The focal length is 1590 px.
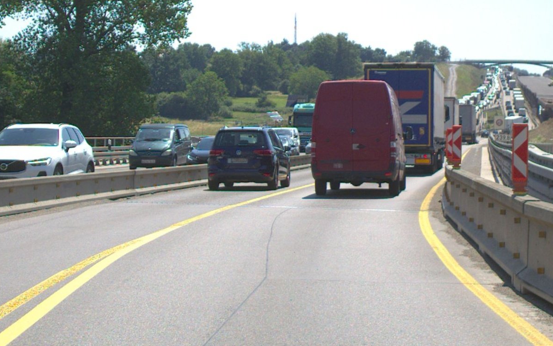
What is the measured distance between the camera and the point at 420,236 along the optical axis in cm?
2175

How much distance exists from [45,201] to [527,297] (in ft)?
47.7

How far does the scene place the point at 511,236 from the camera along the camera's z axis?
57.2 ft

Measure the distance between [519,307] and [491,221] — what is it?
6959 millimetres

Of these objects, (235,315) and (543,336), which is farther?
(235,315)

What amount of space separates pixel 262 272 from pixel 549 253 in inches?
131

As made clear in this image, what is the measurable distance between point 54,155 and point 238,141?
695cm

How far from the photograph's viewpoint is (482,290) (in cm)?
1482

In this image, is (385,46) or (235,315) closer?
(235,315)

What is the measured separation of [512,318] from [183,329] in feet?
8.87

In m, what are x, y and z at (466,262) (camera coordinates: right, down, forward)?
(2.09, 0.98, 17.62)

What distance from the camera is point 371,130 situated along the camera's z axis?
1391 inches

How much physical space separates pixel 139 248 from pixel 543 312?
23.8ft

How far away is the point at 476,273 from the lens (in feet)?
53.9

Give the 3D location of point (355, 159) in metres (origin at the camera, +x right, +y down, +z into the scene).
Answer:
(1.76, -0.29, 35.35)

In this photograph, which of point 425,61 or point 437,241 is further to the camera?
point 425,61

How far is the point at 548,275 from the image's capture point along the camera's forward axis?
1336 cm

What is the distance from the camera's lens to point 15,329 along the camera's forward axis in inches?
452

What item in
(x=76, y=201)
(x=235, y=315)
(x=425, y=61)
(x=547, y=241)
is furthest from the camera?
(x=425, y=61)

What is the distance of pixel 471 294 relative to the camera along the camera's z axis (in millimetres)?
14358

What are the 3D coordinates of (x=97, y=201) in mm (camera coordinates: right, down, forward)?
(-3452, 538, 30486)

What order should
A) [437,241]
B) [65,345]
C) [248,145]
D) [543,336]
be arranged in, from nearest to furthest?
[65,345], [543,336], [437,241], [248,145]

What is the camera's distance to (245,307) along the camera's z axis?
509 inches
